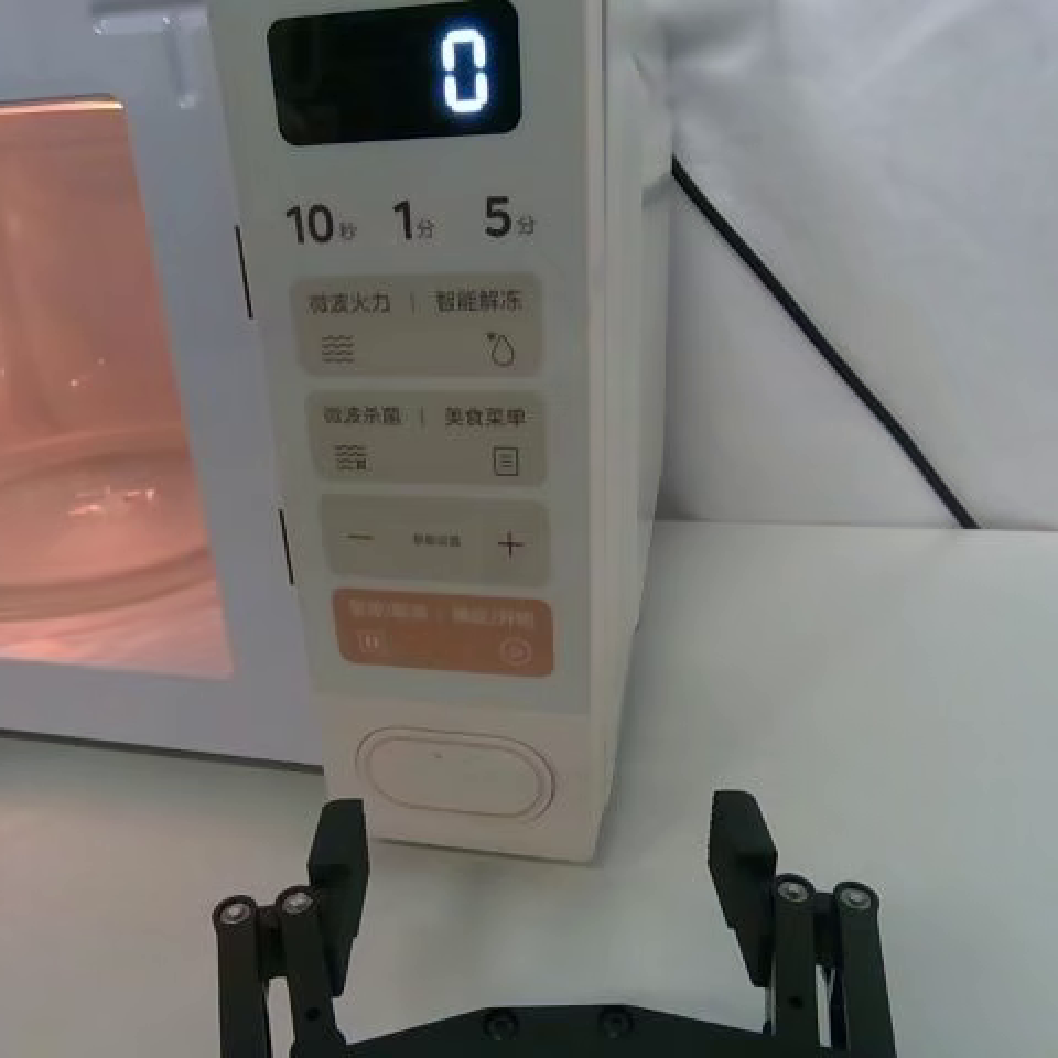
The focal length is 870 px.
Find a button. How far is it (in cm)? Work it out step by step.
Position in the image: (457, 776)
Edge pixels: (359, 764), (552, 783)
Size in pixels = √((552 − 359)² + (783 − 764)²) = 194 px
True size ≈ 5.7 cm
Distance from the camera = focal length × true size / size in pixels = 870 × 5.7 / 194 = 25.6 cm
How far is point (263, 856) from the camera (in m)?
0.28
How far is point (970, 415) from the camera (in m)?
0.46
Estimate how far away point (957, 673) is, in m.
0.35
